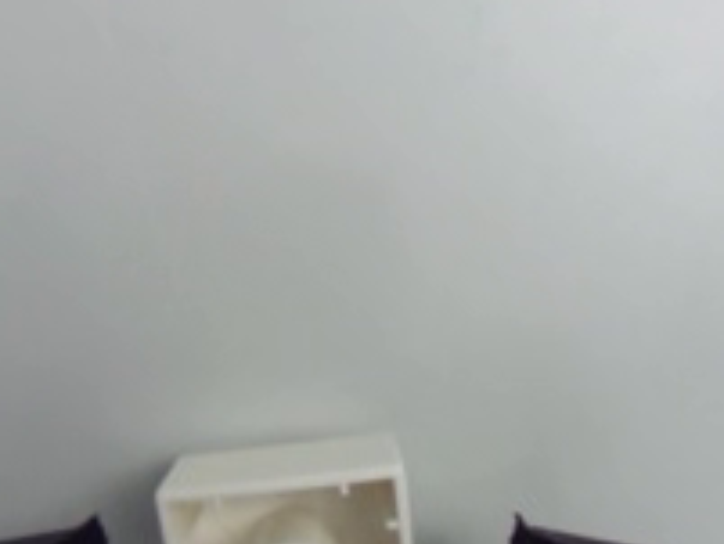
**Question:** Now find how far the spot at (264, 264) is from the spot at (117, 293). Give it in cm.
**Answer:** Around 2.3 cm.

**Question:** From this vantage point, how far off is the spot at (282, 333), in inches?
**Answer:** I'd estimate 4.8 in.

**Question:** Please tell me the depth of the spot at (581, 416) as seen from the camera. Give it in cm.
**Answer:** Around 12.3 cm.

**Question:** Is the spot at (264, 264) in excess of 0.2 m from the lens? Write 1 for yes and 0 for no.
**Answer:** 0

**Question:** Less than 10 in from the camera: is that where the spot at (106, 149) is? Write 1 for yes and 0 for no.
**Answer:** 1

